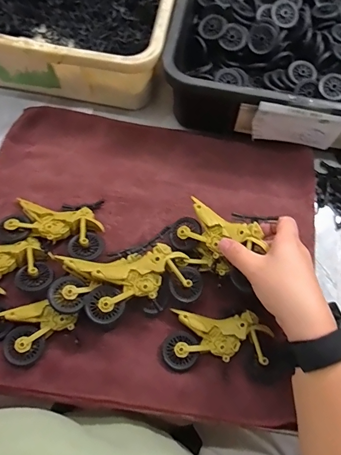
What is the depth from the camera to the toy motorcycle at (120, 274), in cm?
37.5
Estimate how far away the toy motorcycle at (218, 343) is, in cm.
37.5
